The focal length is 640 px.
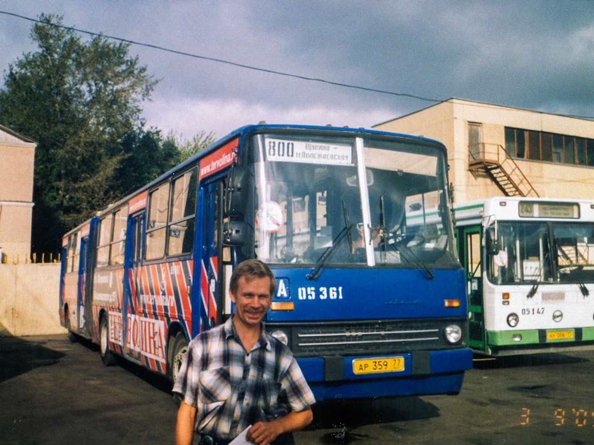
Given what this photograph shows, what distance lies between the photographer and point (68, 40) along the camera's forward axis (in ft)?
149

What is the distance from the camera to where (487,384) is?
995 centimetres

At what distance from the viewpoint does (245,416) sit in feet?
9.14

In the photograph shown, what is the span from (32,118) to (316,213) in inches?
1693

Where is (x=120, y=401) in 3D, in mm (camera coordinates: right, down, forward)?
(-2464, 2499, 8940)

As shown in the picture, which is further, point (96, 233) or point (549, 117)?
point (549, 117)

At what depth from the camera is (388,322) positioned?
21.5 ft

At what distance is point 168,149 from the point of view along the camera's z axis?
2097 inches

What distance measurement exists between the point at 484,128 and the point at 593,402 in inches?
997

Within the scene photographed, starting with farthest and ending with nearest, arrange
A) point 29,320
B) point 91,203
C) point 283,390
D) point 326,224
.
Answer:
point 91,203 > point 29,320 > point 326,224 > point 283,390

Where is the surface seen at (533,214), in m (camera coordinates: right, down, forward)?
(4.27, -0.15, 11.58)

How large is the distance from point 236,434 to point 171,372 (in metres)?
5.85

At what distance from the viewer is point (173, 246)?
8.76 meters

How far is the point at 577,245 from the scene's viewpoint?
38.6 feet

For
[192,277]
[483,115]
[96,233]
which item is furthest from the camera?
[483,115]

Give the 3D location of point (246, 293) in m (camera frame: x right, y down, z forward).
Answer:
(-0.23, 0.32, 2.87)

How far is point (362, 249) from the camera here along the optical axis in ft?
21.6

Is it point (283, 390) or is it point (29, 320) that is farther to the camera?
point (29, 320)

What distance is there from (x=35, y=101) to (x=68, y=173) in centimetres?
563

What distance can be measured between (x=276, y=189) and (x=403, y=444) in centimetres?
277

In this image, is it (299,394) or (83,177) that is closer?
(299,394)

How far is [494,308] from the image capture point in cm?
1103

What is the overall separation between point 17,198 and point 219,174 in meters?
34.0
